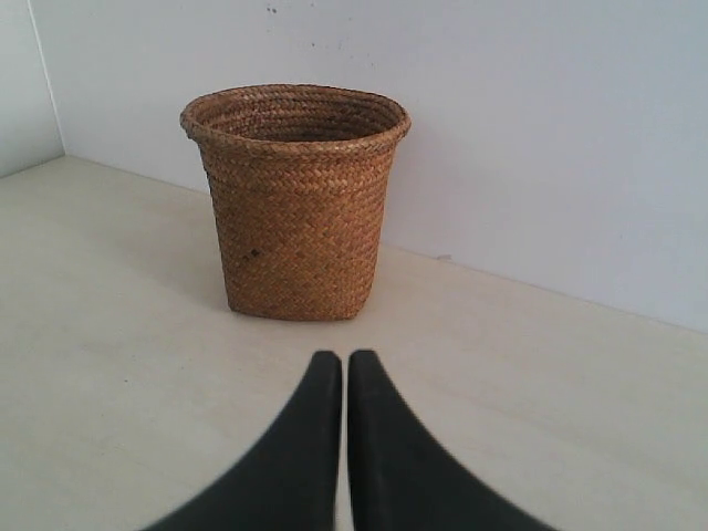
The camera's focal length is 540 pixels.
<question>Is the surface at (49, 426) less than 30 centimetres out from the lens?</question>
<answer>No.</answer>
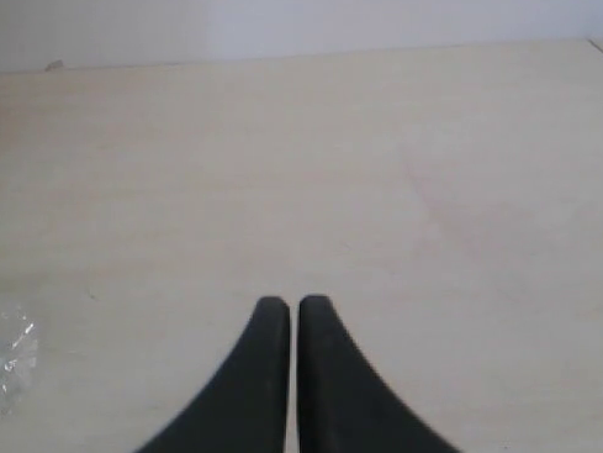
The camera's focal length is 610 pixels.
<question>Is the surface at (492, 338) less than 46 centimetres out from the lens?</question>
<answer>Yes.</answer>
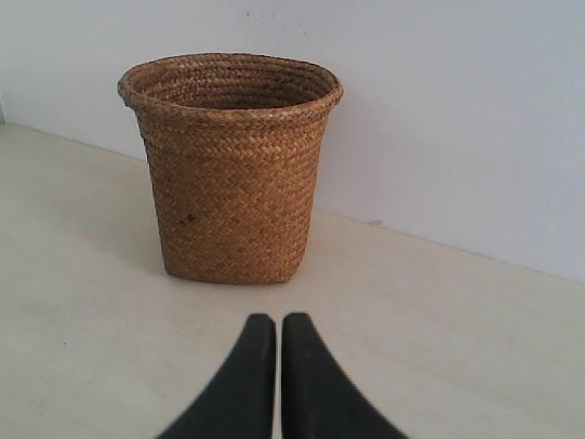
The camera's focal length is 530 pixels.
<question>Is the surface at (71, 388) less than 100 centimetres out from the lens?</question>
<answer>Yes.</answer>
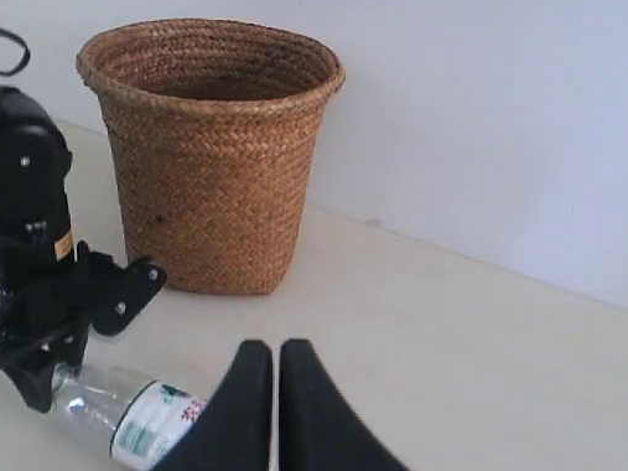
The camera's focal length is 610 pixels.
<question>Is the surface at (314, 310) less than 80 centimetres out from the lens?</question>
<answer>Yes.</answer>
